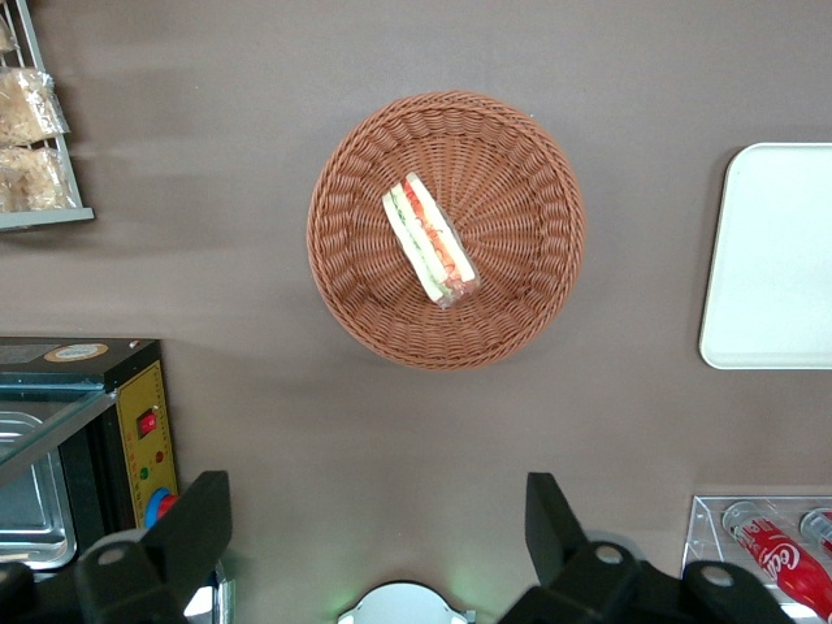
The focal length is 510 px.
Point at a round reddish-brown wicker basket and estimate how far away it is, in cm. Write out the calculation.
Position in the image: (351, 280)
Edges: (307, 230), (584, 230)
Apparent size = 584 - 307 = 277 px
Real size ≈ 29.1 cm
Depth = focal length · real size / apparent size = 510 · 29.1 / 277 = 53.6 cm
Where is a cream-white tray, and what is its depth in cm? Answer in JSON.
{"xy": [781, 260], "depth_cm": 59.0}
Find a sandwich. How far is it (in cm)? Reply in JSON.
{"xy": [429, 241], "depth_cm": 49.3}
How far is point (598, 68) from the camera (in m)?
0.539
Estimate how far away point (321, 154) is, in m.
0.565
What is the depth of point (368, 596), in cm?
70.2
